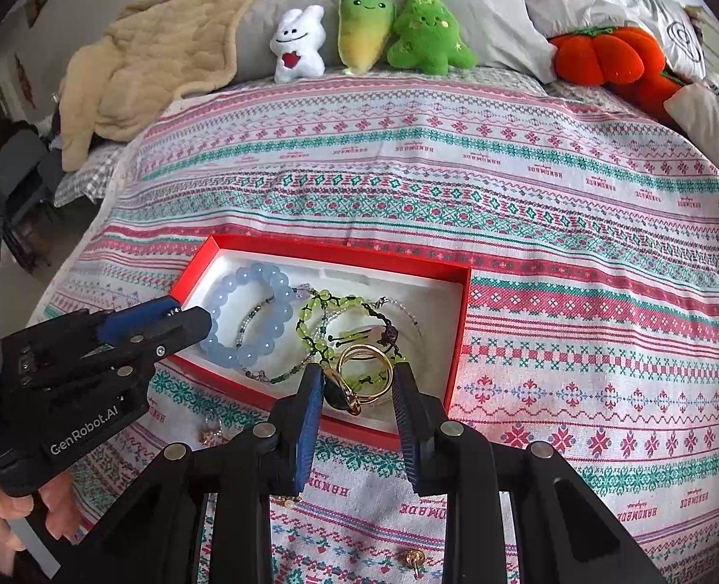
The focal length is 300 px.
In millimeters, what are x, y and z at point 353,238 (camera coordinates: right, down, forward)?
(-5, -43, 240)

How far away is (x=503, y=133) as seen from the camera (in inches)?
11.06

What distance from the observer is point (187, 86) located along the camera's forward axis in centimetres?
48.5

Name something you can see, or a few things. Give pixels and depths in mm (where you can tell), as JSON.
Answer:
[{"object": "small gold earring", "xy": [412, 560]}, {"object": "green bead bracelet", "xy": [315, 302]}, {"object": "dark green stone", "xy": [334, 393], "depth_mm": 120}, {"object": "gold charm ring", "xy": [212, 428]}, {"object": "red box", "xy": [460, 337], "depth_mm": 127}, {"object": "blue bead bracelet", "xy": [243, 284]}]

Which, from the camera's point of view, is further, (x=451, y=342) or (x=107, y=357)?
(x=451, y=342)

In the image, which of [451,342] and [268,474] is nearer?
[268,474]

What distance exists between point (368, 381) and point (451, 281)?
0.071 m

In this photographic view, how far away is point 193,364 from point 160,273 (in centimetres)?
15.9

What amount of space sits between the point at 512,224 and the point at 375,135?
190mm

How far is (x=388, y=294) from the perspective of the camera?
0.551 feet

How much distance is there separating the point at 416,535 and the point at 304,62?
0.708m

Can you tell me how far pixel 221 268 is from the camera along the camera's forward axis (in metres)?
0.202

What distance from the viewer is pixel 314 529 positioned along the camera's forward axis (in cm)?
13.0

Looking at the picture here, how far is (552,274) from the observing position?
0.622 ft

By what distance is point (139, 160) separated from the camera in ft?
1.580

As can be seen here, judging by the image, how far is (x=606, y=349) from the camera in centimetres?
15.0

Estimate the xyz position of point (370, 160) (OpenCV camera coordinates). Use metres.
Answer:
(0.011, -0.136, 0.292)

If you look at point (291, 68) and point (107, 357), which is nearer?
point (107, 357)
